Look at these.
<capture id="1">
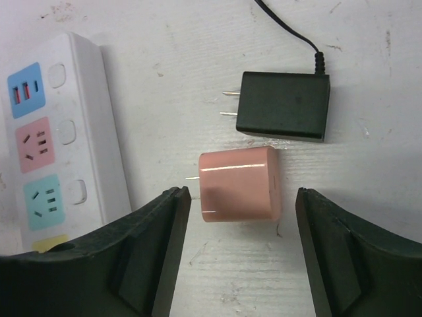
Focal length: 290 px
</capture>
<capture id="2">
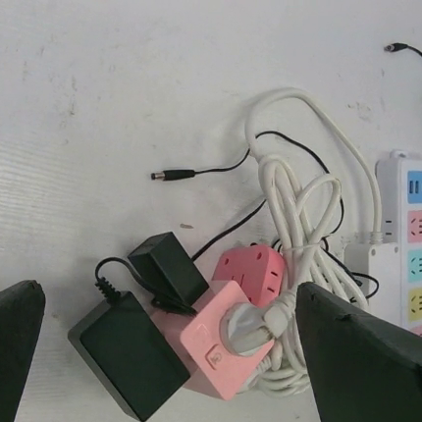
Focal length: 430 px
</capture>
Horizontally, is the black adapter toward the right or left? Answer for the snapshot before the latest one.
Right

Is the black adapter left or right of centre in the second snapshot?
Left

